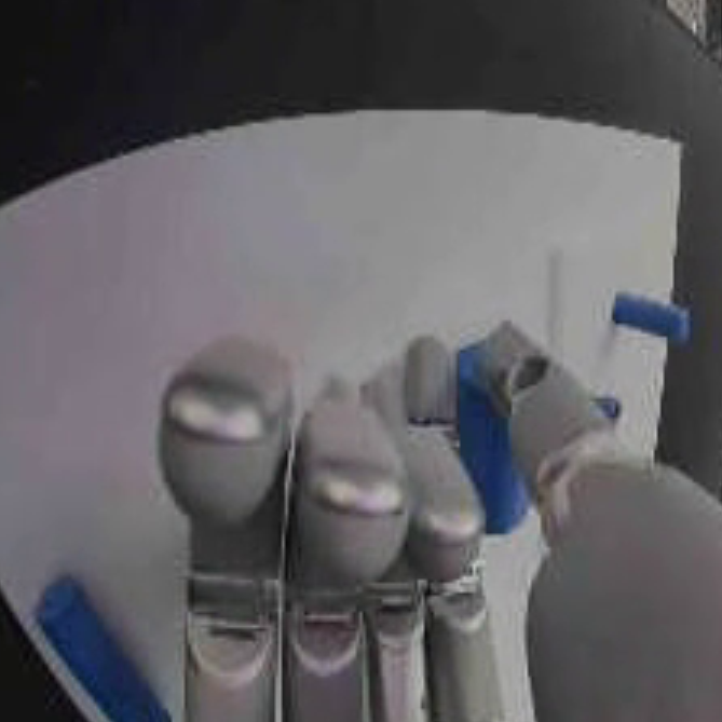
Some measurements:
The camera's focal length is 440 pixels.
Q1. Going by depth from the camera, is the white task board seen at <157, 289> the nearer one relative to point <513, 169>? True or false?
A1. True

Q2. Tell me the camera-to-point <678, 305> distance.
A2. 28.9 centimetres

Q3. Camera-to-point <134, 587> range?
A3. 12.7 centimetres

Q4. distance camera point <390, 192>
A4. 15.1 centimetres

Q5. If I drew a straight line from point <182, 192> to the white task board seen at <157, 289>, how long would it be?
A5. 2.2 centimetres

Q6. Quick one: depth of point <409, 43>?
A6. 14.5 centimetres

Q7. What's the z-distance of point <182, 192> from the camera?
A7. 11.9 centimetres

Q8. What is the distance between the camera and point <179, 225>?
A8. 12.1 centimetres

